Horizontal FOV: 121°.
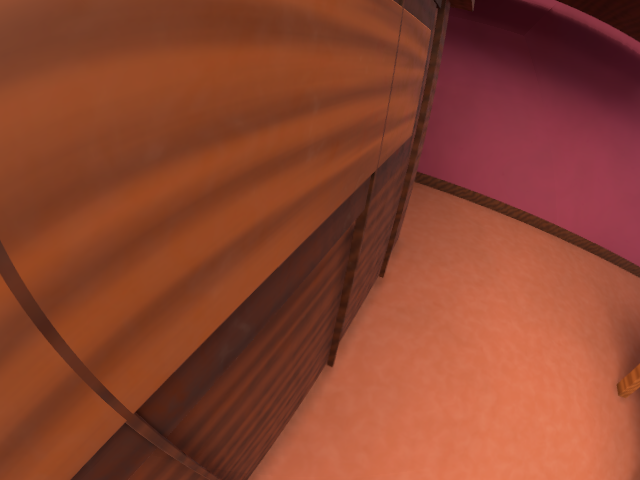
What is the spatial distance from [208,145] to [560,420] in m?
1.18

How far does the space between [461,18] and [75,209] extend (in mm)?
1890

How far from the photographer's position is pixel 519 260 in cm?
132.6

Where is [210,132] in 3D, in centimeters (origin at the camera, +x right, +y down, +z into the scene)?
(-5.2, -5.1, 13.0)

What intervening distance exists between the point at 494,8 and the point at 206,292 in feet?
6.21

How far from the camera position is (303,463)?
595 millimetres

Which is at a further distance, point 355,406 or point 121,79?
point 355,406

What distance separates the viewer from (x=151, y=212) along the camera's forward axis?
11.6cm

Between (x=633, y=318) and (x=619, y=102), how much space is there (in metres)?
1.22

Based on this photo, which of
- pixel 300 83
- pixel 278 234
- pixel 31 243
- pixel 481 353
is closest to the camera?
pixel 31 243

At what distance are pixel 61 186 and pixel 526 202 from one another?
2.06 m

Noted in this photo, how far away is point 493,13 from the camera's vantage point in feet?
3.69

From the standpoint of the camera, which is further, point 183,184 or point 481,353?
point 481,353

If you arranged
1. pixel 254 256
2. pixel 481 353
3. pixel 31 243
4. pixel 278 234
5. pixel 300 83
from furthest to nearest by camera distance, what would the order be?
pixel 481 353 → pixel 278 234 → pixel 254 256 → pixel 300 83 → pixel 31 243

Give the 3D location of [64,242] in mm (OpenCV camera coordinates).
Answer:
(-91, 1, 80)

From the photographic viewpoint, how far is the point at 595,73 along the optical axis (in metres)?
0.98

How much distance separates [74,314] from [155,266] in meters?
0.05

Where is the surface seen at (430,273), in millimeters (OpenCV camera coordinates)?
(461, 140, 1199)

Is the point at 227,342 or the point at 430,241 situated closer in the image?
the point at 227,342

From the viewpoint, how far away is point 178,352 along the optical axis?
0.16 meters

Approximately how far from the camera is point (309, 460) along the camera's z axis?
603mm

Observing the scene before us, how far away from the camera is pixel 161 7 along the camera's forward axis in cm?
7.7

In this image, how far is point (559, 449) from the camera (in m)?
0.56
